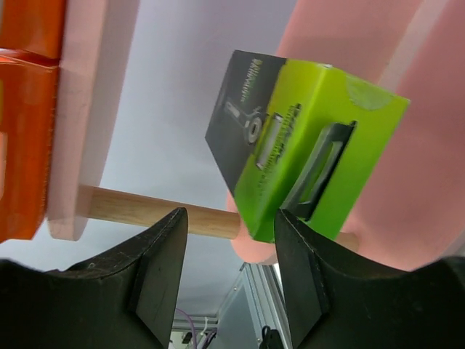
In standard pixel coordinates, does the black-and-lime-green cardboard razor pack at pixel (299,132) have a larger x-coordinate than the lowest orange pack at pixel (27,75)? yes
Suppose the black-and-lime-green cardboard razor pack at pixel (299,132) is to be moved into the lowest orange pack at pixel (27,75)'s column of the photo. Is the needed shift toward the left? yes
